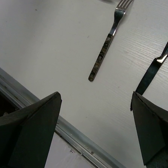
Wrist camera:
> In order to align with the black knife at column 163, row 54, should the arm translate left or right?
Right.
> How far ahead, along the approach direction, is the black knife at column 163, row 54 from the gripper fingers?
Approximately 0.145 m.
